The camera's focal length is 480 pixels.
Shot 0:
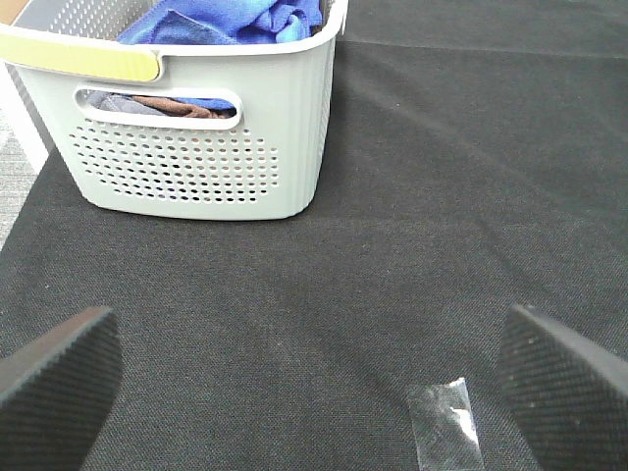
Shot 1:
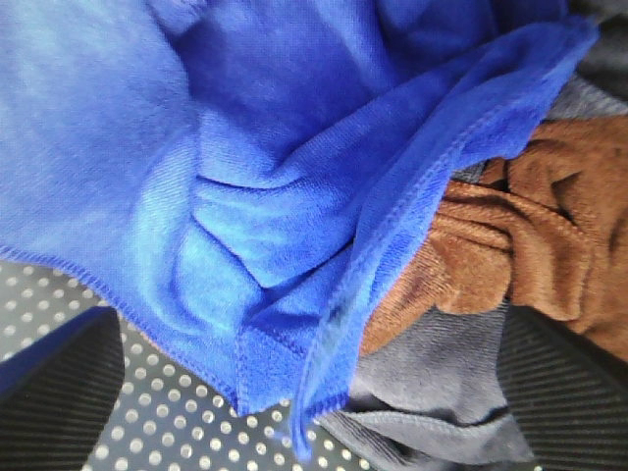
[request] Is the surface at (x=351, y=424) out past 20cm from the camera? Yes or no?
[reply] yes
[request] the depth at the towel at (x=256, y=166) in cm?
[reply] 18.4cm
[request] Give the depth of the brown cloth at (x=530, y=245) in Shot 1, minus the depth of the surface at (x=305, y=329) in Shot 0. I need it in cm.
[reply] -20.6cm
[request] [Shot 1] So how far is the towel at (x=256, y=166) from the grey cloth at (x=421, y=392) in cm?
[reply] 12.5cm
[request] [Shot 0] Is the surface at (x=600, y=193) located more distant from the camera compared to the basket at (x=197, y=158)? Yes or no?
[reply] yes
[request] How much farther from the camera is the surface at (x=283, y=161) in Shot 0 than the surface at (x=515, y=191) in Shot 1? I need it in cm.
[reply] 20.3cm
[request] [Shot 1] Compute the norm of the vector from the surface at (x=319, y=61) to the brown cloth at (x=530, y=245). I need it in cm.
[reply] 10.6cm
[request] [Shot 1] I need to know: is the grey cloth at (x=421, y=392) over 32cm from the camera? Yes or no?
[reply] no
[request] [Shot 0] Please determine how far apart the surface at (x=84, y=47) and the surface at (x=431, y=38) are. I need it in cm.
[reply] 52.1cm
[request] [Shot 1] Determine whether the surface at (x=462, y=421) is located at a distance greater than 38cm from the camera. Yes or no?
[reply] no
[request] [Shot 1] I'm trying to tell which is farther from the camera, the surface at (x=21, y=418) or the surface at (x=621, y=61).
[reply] the surface at (x=621, y=61)
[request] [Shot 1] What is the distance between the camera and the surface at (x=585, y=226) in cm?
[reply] 19.3cm
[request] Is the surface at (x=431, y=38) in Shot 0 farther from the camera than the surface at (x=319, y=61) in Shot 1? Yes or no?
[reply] yes
